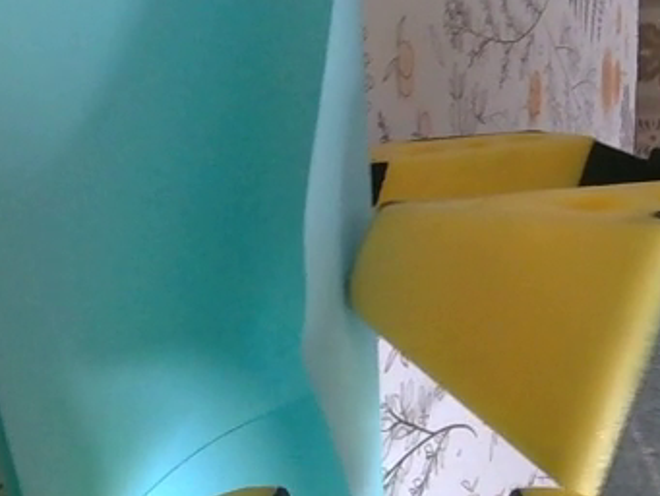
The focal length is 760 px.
Q: Of point x=240, y=345 and point x=88, y=407, which sits deeper in the scene?
A: Point x=240, y=345
Q: What is the distance between the camera and the sheet seen at x=130, y=128? Roughly is fine.
A: About 101 millimeters
Q: depth from camera for point x=583, y=384
Roughly is fine.
A: About 84 millimeters
